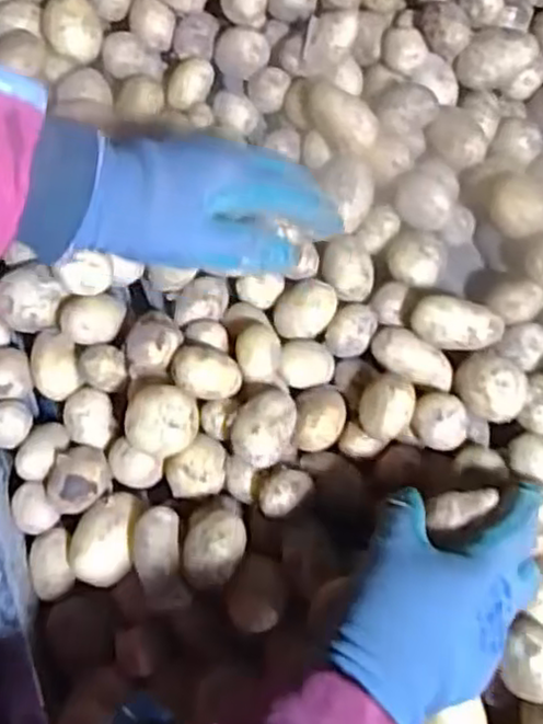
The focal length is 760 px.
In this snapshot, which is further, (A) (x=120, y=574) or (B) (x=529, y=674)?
(A) (x=120, y=574)

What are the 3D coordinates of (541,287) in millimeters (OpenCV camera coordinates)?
(198, -55, 547)

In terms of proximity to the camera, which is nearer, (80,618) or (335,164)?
(80,618)

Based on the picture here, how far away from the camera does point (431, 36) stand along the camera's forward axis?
0.581m

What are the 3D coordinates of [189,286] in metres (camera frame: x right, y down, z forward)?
(-0.060, -0.056, 0.557)

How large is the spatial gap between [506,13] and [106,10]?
33.1 cm

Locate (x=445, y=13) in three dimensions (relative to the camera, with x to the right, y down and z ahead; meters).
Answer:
(0.133, -0.267, 0.568)

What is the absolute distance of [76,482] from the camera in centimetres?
51.4

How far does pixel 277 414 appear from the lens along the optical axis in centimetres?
50.2

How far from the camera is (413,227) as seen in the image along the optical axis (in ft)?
1.902

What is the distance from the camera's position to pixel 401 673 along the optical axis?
0.361 m

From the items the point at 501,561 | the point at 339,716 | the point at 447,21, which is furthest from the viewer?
the point at 447,21

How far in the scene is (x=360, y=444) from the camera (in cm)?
53.8

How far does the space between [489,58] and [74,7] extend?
1.066 feet

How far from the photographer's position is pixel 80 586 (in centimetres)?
51.5

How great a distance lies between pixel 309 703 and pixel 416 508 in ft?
0.470

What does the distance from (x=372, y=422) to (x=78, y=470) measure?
0.201 metres

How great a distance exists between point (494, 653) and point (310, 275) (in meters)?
0.297

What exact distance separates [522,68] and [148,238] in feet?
1.154

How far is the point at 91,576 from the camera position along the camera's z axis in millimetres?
506

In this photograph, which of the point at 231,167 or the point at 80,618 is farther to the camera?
the point at 80,618

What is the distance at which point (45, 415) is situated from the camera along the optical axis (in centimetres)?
55.1

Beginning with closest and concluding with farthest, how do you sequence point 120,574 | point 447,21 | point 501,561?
1. point 501,561
2. point 120,574
3. point 447,21
